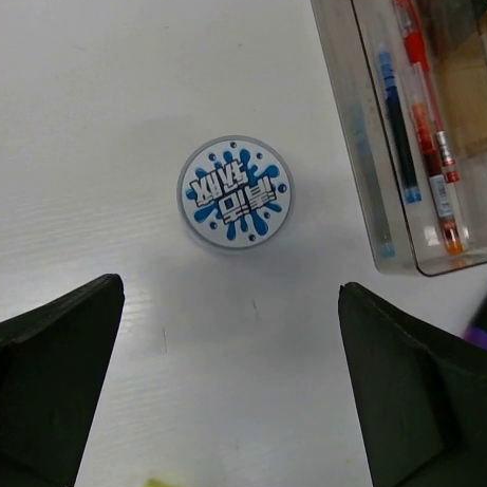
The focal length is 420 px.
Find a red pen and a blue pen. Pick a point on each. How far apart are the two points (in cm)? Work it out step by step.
Red pen: at (406, 12), depth ≈ 30.7 cm
Blue pen: at (408, 172), depth ≈ 30.2 cm
Difference across the image ≈ 12.1 cm
Depth difference = 30.7 - 30.2 = 0.5 cm
Distance = √(difference across the image² + depth difference²) = √(12.1² + 0.5²) = 12.1 cm
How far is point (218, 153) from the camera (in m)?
0.223
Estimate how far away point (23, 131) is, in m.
0.281
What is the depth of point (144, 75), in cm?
29.2
